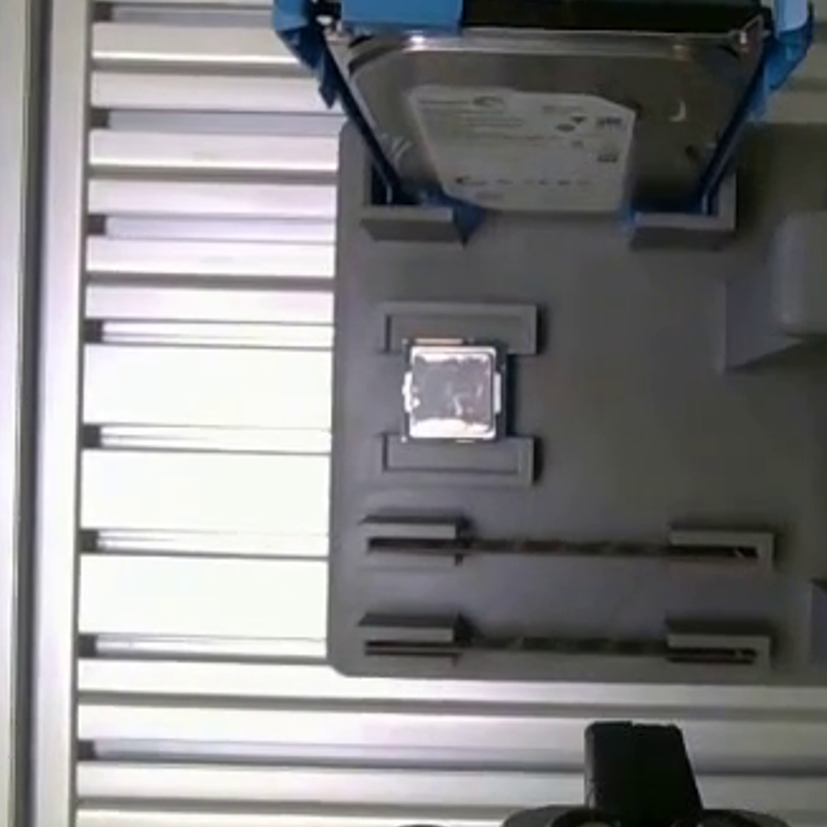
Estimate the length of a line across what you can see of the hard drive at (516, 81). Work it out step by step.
Physical size ≈ 11.0 cm
Edge pixels: (316, 70), (768, 97)
Size in the image = √((768 - 316)² + (97 - 70)²) = 453 px
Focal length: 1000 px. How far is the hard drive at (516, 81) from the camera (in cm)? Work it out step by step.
Distance = focal length × physical size / size in the image = 1000 × 11.0 / 453 = 24.3 cm
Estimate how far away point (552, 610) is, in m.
0.36
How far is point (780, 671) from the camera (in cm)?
36.7
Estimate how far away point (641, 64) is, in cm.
22.8
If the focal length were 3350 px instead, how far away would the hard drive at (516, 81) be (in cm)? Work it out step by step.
Distance = focal length × physical size / size in the image = 3350 × 11.0 / 453 = 81.3 cm
